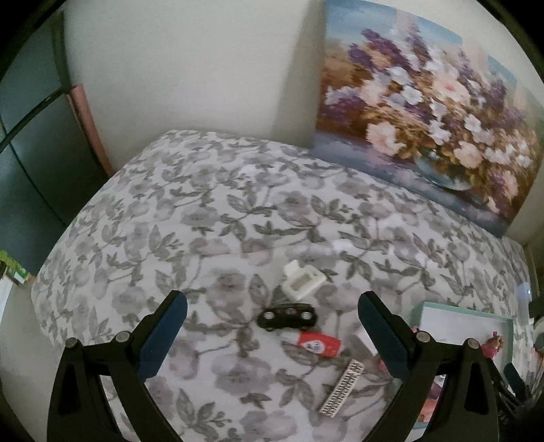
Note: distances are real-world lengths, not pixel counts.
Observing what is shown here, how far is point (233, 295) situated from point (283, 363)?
0.113 meters

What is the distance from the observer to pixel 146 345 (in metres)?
0.062

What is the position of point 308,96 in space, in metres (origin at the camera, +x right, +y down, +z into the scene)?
(0.088, -0.325, 0.413)

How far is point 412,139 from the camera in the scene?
1.054 feet

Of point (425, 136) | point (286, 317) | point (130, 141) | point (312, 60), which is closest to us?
point (286, 317)

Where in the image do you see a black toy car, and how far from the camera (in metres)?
(287, 317), 0.227 metres

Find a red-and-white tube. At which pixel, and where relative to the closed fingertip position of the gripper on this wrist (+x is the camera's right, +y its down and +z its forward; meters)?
(318, 343), offset (0.055, 0.093, 0.084)

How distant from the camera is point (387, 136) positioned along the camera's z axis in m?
0.347

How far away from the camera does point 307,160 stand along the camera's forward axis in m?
0.448

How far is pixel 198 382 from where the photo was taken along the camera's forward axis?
202mm

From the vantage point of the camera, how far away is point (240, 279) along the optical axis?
0.287 meters

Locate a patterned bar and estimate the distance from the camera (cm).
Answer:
(342, 388), 18.4 cm

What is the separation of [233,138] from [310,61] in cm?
28.9

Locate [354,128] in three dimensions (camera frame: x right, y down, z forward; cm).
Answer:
(17.2, -21.9, 36.9)

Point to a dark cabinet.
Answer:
(31, 163)

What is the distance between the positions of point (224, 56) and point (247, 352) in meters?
0.644

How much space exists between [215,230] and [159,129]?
641 millimetres

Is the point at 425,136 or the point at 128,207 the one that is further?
the point at 128,207

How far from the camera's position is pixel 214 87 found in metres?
0.476

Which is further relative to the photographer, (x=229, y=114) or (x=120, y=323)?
(x=229, y=114)

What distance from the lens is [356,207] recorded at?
1.190 feet
